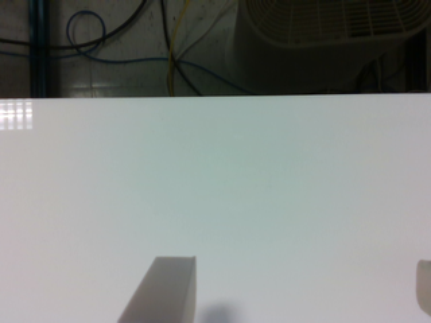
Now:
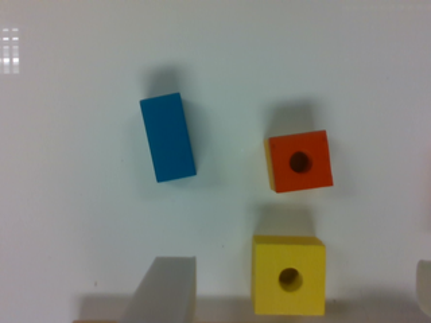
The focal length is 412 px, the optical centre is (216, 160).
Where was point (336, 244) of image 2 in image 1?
out of view
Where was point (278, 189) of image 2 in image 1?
out of view
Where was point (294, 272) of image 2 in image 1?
out of view
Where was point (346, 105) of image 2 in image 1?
out of view
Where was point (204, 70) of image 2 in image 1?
[256, 308]
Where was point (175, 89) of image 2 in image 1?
out of view
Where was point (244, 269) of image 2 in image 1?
out of view
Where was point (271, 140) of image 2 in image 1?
out of view
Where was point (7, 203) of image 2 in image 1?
out of view
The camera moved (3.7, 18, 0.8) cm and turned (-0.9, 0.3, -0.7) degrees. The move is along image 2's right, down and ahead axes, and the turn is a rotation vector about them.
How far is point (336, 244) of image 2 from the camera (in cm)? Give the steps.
Same point in image 1: out of view, so can't triangulate
Depth by eye ≈ 32.3 cm
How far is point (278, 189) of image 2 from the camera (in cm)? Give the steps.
Same point in image 1: out of view, so can't triangulate
Depth by eye ≈ 29.2 cm
